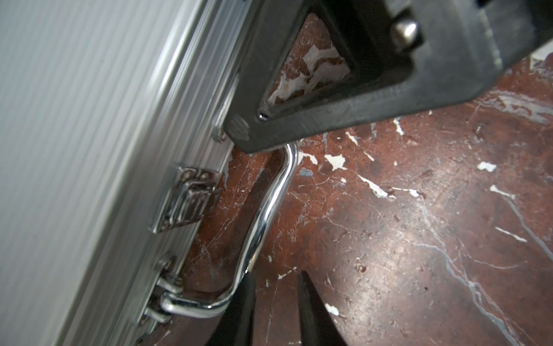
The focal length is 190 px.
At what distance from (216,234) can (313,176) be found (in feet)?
0.242

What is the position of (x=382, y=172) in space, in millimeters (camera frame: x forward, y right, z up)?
(118, 64, 0)

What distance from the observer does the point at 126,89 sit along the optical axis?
67mm

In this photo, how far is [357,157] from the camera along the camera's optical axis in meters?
0.121

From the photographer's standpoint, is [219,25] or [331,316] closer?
[219,25]

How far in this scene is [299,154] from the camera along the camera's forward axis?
12.6 cm

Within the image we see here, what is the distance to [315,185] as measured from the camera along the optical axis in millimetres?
123

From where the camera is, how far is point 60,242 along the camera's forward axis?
0.220 feet

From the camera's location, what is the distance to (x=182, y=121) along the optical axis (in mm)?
72

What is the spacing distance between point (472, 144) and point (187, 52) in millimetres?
152

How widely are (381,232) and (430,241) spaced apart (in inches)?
1.05

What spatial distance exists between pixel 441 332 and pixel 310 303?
9.5cm

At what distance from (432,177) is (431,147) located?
17 millimetres

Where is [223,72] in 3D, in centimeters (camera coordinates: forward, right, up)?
(8.0, -2.2, 3.9)

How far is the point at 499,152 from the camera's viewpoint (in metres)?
0.110

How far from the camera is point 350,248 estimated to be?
0.118m

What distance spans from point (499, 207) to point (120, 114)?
18.6cm

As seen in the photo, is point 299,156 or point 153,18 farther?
point 299,156

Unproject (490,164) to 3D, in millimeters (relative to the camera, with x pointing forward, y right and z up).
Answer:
(110, 121, 4)

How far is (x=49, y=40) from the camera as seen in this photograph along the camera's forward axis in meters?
0.073
